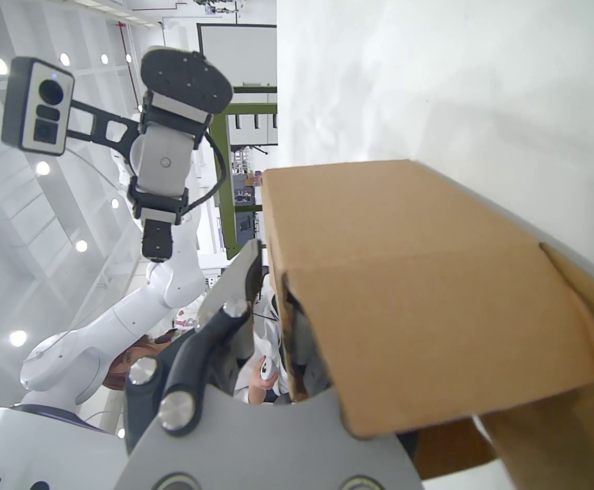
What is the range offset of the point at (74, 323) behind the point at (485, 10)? roughly 12.6 feet
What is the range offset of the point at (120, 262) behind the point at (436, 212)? roughly 16.2 feet
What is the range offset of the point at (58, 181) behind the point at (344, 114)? roughly 11.6 feet
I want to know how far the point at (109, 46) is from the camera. roughly 14.0 feet
